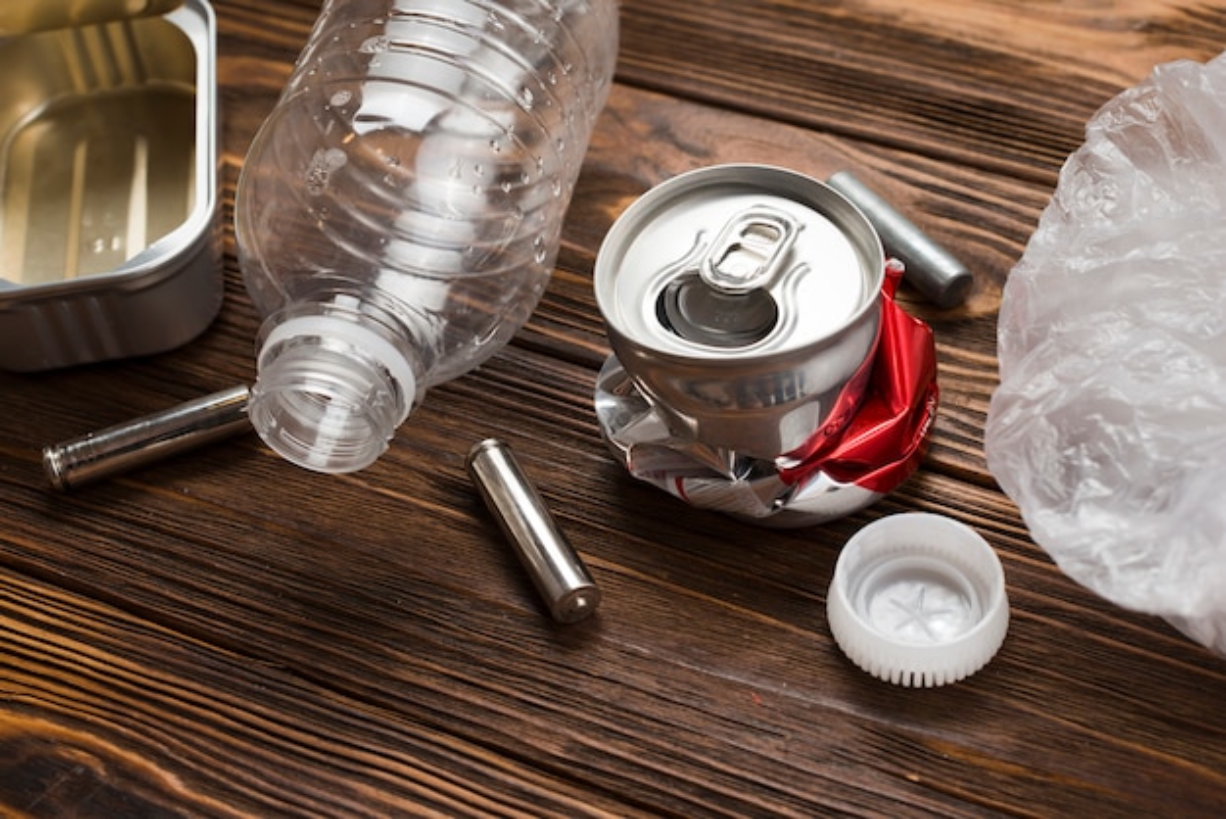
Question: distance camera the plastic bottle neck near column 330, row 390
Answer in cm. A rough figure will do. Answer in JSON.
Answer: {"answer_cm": 49}

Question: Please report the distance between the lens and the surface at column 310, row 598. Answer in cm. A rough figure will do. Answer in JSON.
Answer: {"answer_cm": 51}

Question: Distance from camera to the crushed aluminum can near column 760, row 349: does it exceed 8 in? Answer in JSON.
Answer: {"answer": true}

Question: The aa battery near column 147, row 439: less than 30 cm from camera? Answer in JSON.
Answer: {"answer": false}

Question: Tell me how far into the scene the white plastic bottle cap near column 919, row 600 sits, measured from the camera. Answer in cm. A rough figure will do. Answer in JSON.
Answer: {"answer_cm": 50}

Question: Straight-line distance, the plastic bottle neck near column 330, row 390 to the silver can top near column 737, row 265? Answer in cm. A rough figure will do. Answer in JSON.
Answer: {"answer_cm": 8}

